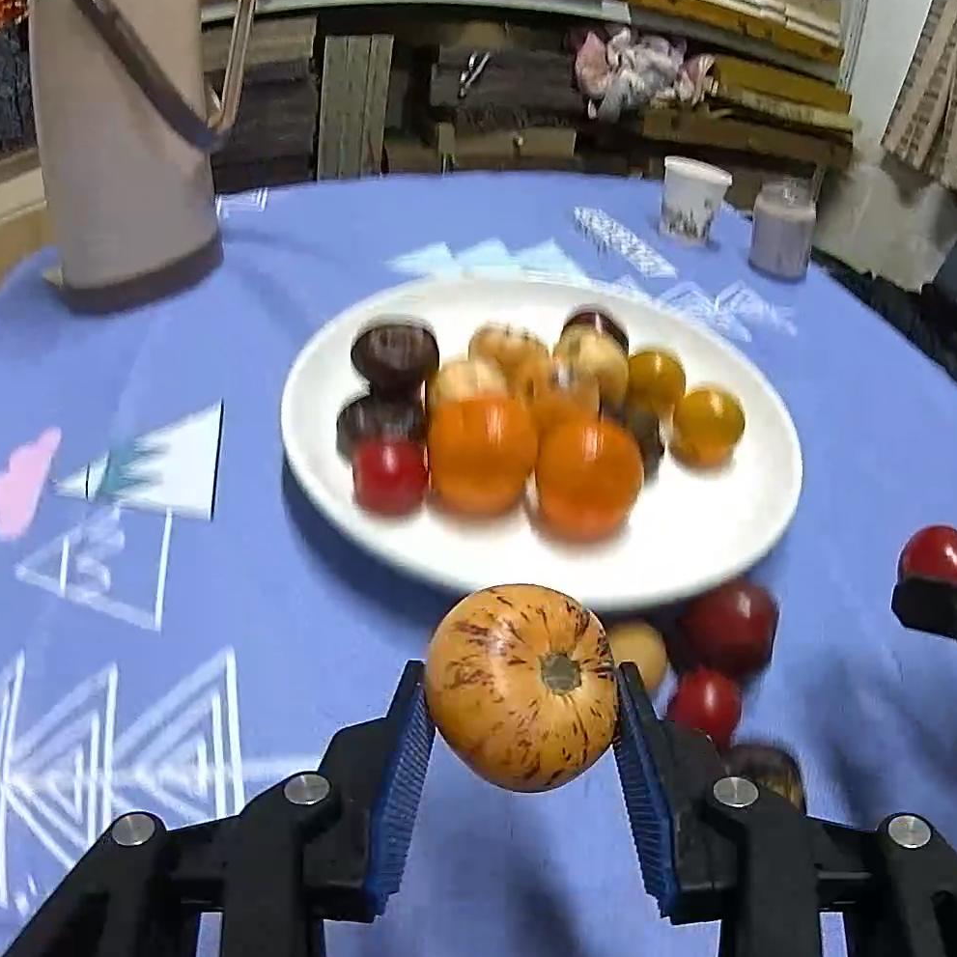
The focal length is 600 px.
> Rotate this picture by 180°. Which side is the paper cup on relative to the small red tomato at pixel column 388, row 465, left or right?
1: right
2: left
2
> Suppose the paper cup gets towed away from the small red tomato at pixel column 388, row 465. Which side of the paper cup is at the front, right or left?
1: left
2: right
2
